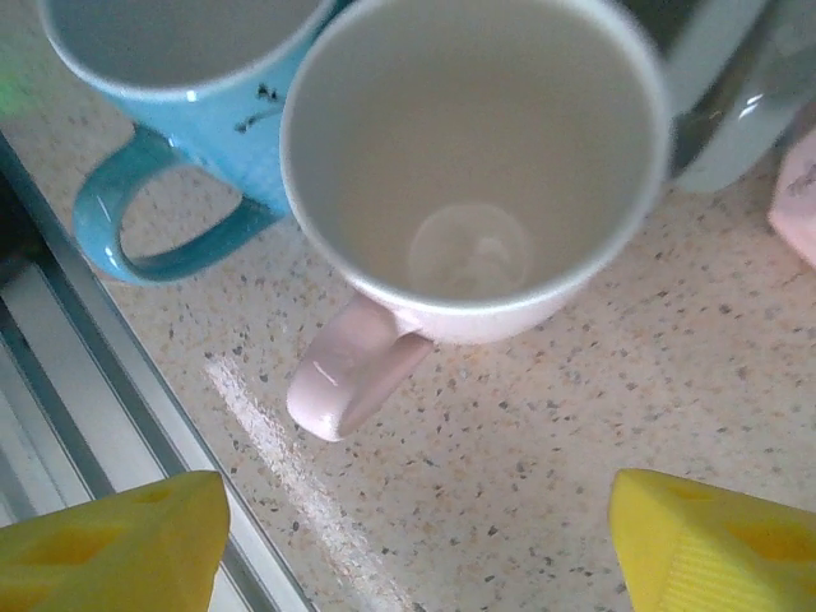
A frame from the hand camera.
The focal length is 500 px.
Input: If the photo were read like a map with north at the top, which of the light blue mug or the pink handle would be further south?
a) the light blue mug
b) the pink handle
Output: b)
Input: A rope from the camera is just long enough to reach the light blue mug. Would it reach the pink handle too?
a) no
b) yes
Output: b)
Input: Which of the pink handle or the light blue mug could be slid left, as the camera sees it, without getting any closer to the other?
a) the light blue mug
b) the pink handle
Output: a)
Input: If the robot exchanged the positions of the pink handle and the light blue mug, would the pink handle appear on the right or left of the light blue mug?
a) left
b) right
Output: a)
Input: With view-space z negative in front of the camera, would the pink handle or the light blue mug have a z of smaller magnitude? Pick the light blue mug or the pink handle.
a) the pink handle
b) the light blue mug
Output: a)
